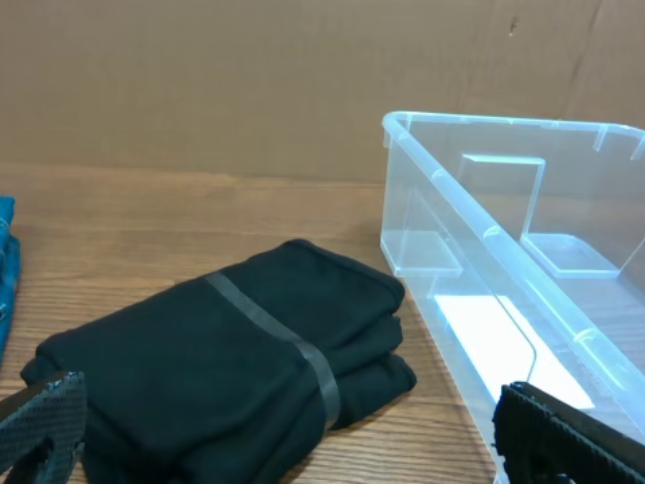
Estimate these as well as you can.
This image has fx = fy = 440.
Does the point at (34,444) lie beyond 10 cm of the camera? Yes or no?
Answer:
no
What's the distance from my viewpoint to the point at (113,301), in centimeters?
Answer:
35.5 cm
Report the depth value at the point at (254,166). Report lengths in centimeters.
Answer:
60.7 cm
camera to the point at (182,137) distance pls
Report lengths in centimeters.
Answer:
57.9 cm
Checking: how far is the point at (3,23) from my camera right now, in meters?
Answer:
0.492 m
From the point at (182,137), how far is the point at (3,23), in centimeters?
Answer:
24.2 cm
